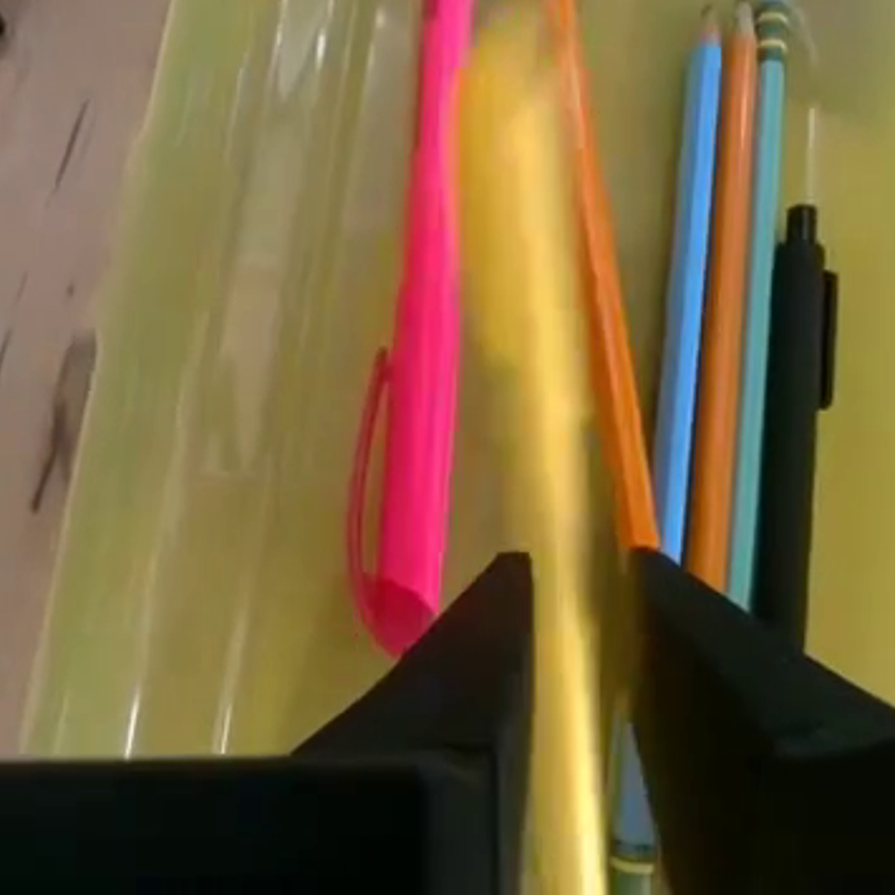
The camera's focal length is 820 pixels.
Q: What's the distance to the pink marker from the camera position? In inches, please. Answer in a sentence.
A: It's 5.3 inches away.
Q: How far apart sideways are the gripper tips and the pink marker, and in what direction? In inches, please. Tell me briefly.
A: Probably 0.9 inches to the left.
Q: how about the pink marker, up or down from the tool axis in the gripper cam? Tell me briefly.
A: Up in the wrist-cam view.
